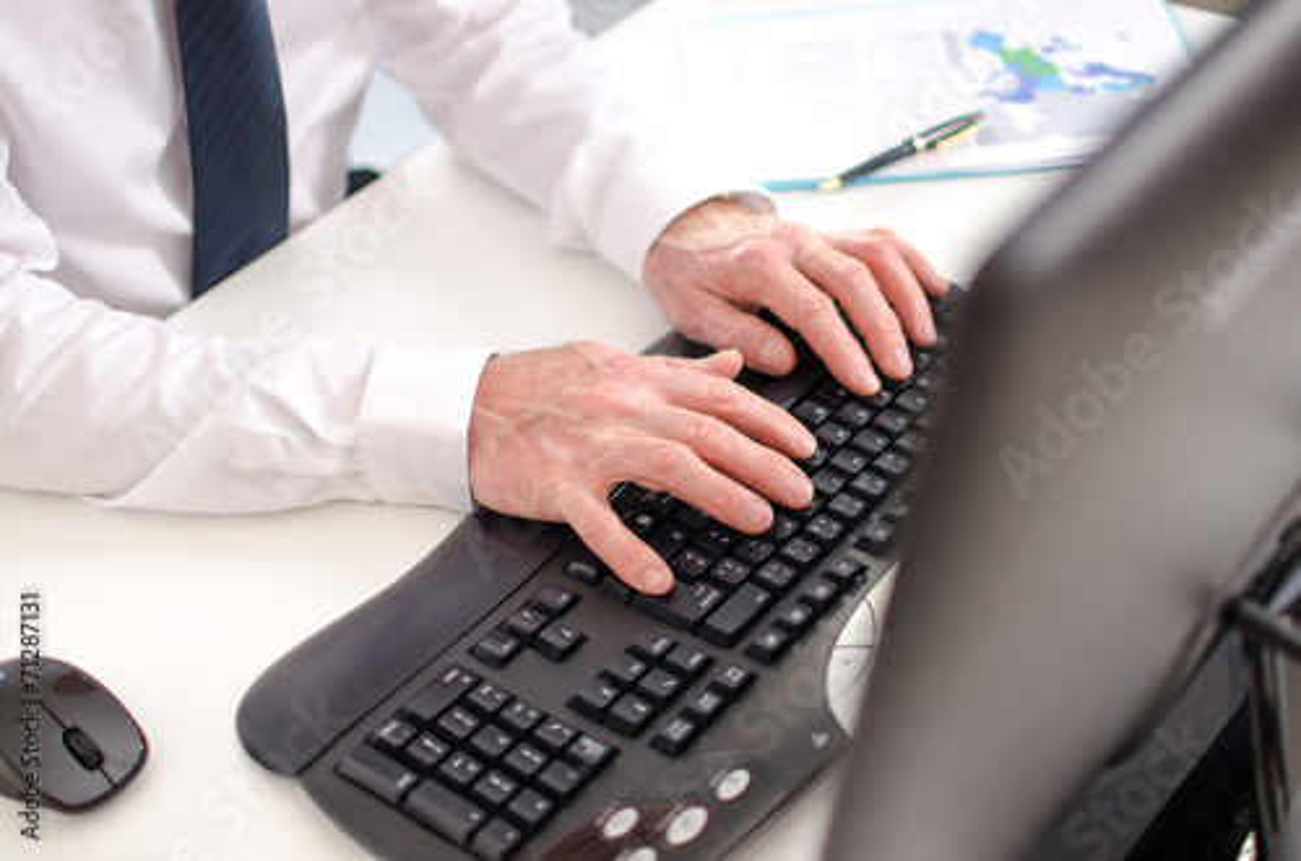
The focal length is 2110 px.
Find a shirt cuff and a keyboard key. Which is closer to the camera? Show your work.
Shirt cuff: pixel (420, 425), depth ≈ 116.9 cm
Keyboard key: pixel (680, 604), depth ≈ 103.9 cm
Depths: 103.9 < 116.9
Closer to the camera: keyboard key
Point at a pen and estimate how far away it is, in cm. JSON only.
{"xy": [909, 149], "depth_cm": 137.4}
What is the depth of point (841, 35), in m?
1.488
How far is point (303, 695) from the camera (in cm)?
103.6
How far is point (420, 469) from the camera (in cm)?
115.9
